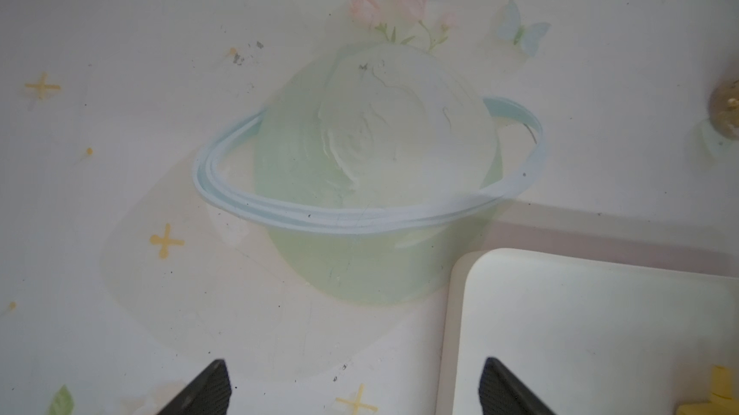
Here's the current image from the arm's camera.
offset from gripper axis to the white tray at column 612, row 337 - right by 21 cm, down by 10 cm
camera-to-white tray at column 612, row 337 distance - 24 cm
